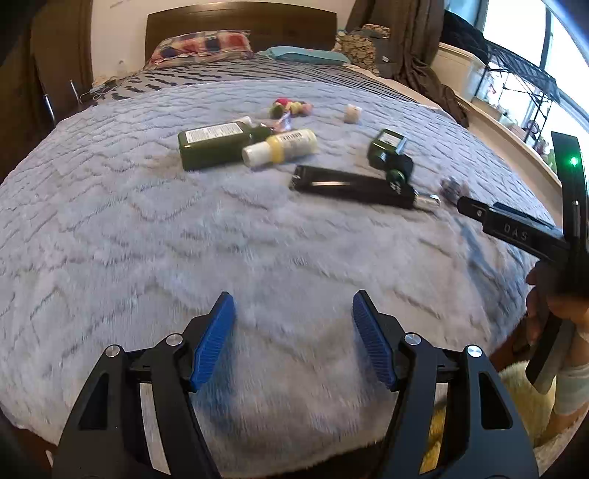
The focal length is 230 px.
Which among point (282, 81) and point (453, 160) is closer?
point (453, 160)

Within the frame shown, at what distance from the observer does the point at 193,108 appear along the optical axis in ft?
1.121

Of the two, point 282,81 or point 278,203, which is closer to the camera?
point 278,203

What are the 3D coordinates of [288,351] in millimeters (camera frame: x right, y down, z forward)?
(-4, 61, 111)

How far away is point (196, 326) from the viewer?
0.083 meters

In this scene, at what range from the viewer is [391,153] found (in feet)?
0.792

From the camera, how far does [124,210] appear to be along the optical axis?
158mm

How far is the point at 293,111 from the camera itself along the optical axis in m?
0.320

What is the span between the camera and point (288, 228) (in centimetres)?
16.8

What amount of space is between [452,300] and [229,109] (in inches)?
16.17

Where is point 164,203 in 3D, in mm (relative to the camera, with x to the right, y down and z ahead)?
(-112, -29, 170)

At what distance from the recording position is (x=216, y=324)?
0.290 ft

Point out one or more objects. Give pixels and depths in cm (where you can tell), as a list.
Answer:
- black tube (353, 186): 19.4 cm
- yellow rug (522, 397)
- pale yellow bottle (282, 148): 21.8 cm
- grey fuzzy blanket (147, 240): 14.3 cm
- dark green bottle (217, 144): 20.4 cm

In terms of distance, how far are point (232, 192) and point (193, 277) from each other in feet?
0.284

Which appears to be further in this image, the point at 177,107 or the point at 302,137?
the point at 177,107

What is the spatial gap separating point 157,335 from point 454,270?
8.63 inches

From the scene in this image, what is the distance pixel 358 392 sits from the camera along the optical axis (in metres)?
0.100

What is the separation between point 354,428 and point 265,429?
4.7 cm
